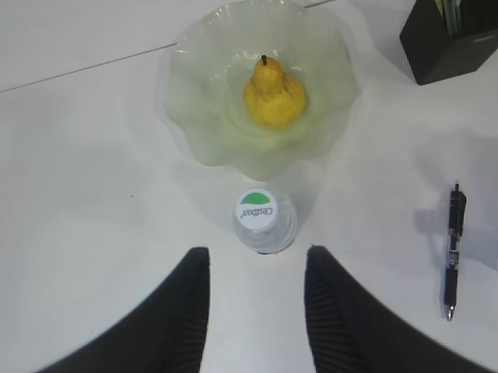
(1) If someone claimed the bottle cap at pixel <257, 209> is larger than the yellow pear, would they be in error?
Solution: Yes.
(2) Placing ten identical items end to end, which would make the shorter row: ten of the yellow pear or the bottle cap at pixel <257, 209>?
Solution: The bottle cap.
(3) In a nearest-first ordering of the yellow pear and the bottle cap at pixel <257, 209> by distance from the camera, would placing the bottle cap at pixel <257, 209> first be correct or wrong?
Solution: Correct.
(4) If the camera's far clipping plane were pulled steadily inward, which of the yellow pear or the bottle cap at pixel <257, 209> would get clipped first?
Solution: The yellow pear.
